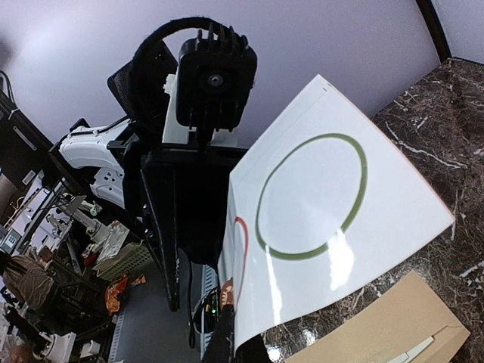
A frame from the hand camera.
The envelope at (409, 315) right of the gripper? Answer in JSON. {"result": true}
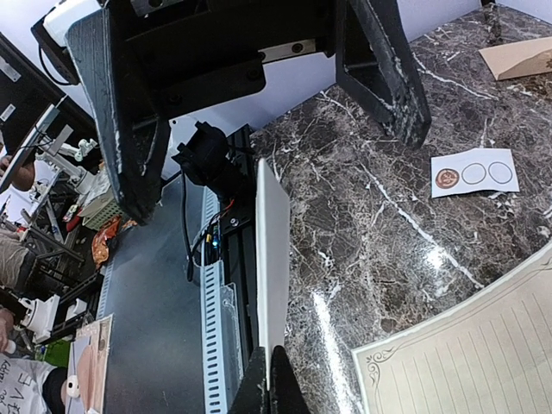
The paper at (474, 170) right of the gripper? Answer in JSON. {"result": true}
